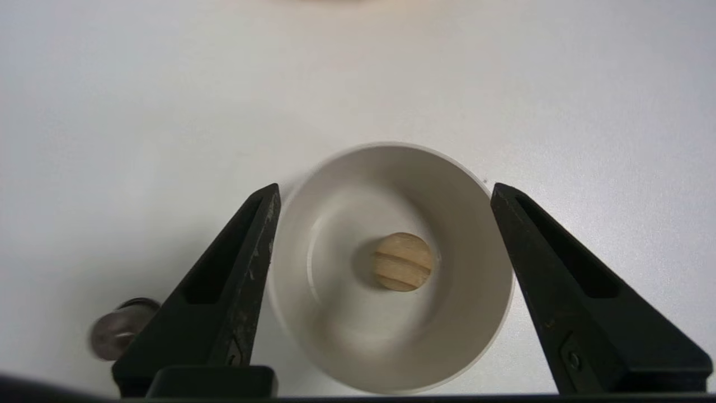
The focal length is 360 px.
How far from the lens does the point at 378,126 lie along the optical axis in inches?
9.77

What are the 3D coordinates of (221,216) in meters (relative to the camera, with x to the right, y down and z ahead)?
(-0.086, 0.011, 0.233)

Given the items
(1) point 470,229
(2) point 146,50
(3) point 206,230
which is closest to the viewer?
(1) point 470,229

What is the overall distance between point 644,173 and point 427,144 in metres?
0.15

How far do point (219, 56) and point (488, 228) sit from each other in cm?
21.4

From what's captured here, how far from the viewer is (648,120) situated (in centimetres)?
25.4

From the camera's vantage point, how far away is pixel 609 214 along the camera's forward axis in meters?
0.24

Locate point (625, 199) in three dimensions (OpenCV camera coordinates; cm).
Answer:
(18.4, 0.0, 24.3)

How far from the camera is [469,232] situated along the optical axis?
0.675ft

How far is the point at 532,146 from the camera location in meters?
0.25

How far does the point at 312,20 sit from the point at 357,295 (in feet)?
0.65

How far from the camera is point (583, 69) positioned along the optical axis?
261 millimetres

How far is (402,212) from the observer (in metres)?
0.23

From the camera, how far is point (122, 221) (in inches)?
9.10

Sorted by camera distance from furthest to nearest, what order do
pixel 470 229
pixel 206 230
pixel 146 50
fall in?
pixel 146 50
pixel 206 230
pixel 470 229

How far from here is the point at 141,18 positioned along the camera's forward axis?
261mm

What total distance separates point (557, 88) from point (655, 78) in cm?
7.4

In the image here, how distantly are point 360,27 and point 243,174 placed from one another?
0.14m

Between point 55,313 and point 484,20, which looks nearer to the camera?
point 55,313

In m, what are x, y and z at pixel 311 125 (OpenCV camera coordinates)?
(-0.030, -0.050, 0.248)

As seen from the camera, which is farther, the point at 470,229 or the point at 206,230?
the point at 206,230
